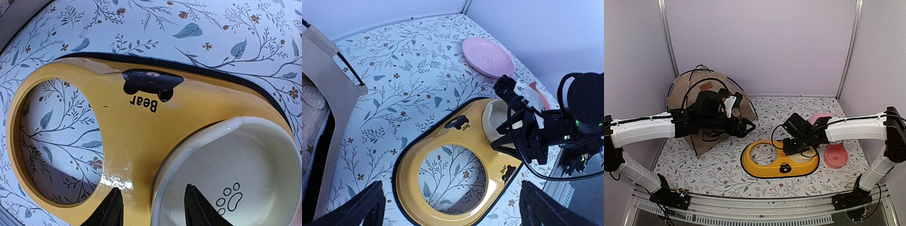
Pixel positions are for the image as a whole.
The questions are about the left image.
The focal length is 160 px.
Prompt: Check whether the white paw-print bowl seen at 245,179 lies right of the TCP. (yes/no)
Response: yes

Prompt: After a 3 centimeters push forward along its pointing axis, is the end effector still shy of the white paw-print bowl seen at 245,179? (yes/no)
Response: no

